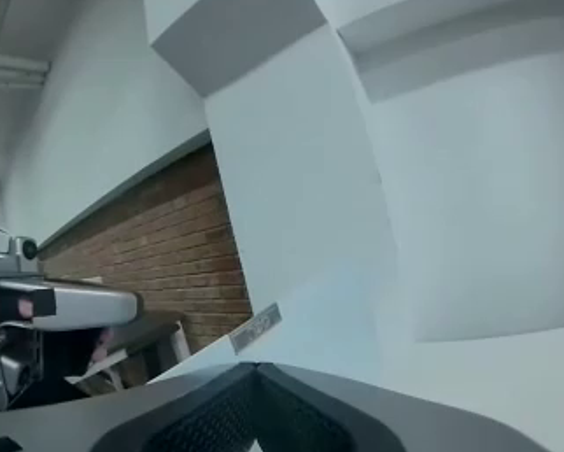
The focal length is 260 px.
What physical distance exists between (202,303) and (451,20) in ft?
4.357

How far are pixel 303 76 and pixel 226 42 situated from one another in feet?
0.709

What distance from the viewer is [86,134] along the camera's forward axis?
122.3 centimetres

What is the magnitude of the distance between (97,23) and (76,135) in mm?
676

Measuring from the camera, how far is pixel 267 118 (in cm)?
62.7

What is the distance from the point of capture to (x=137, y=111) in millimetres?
968

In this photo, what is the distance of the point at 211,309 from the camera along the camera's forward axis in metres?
1.100

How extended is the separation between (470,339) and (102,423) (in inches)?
33.00

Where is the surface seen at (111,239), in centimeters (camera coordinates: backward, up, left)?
(-147.3, -8.0, 106.8)

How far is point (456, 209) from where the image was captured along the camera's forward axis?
1.990 ft

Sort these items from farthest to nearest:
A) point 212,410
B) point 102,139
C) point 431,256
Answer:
point 102,139 > point 431,256 > point 212,410

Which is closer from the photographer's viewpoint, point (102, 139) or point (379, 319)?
point (379, 319)

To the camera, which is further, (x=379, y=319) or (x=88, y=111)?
(x=88, y=111)

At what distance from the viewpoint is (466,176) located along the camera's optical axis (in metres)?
0.585

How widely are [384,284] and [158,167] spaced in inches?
38.13

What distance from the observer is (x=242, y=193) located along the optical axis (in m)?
0.693

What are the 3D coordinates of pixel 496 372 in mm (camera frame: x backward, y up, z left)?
(-347, -242, -364)

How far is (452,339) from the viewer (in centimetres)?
64.1

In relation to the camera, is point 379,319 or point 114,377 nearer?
point 379,319

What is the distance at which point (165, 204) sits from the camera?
1.153 metres

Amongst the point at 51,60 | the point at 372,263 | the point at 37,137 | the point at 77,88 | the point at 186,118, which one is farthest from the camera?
the point at 37,137

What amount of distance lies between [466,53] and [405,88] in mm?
186

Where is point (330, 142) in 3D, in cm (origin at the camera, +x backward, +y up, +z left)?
(-55.9, 18.0, -10.5)
